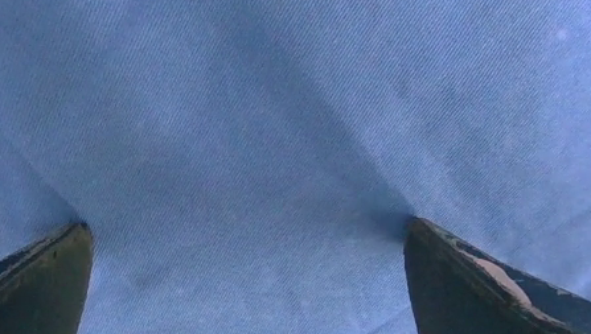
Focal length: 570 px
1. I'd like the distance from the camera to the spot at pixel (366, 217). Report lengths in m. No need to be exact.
It's roughly 0.15 m from the lens.
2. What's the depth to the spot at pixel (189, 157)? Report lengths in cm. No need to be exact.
Somewhere near 13 cm.
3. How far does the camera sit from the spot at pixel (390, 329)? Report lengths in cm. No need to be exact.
17 cm, roughly.
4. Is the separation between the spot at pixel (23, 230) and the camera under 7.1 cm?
no
